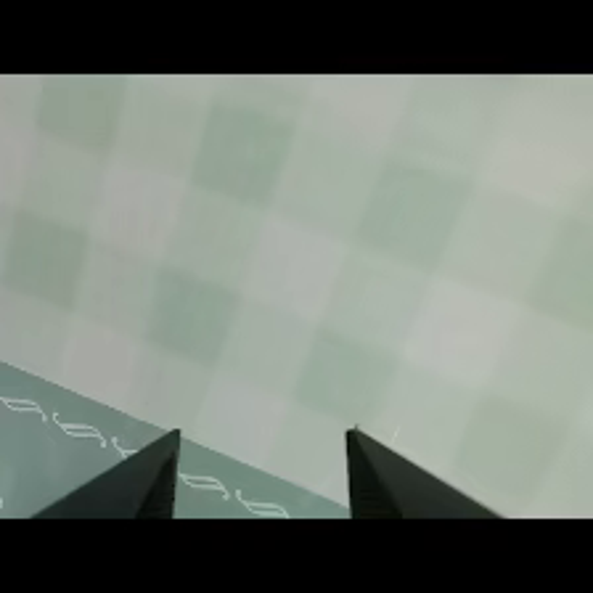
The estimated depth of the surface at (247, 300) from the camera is 29cm.
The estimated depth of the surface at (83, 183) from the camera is 29cm.
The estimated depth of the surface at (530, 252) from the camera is 26cm.
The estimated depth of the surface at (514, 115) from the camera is 25cm.
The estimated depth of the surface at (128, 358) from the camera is 31cm.
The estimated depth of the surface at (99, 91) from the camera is 28cm.
